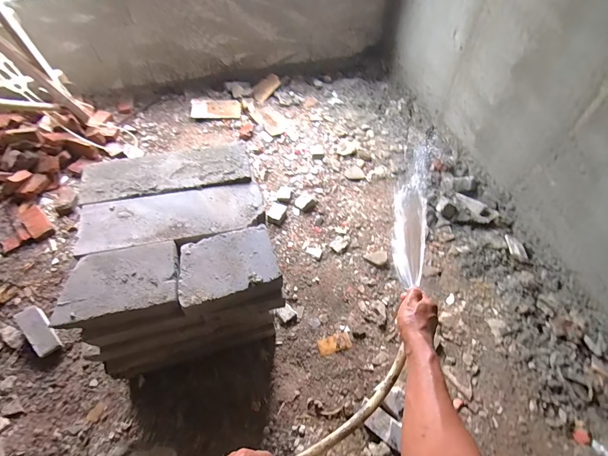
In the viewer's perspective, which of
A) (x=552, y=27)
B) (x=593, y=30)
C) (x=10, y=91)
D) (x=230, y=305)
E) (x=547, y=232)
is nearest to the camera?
(x=230, y=305)

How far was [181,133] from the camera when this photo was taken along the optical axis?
6.801 ft

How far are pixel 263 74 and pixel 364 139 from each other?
1.03 meters

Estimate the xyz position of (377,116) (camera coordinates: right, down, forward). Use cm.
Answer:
(49.9, -76.1, 214.5)

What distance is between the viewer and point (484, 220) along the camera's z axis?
64.45 inches

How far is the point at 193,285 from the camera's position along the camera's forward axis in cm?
89.6

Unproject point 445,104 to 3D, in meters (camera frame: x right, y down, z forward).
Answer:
(0.892, -0.774, 1.975)

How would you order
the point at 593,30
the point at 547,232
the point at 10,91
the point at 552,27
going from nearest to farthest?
the point at 593,30 < the point at 552,27 < the point at 547,232 < the point at 10,91

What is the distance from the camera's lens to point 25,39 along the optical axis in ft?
5.08

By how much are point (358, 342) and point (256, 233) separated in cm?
67.4

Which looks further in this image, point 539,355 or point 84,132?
point 84,132

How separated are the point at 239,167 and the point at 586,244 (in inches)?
59.22

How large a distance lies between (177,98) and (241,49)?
0.58 meters

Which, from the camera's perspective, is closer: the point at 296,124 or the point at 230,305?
the point at 230,305

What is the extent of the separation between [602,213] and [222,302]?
5.001 ft

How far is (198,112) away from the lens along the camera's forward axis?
2160 millimetres

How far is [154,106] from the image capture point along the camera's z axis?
219.6cm

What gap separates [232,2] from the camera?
202.0 cm

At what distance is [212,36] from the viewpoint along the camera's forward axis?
2142 mm

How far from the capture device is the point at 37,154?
5.659 ft

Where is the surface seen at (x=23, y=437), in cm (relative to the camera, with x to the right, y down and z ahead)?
(-98.0, 73.3, 109.9)

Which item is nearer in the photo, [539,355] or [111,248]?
[111,248]

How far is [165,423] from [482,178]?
1.95m
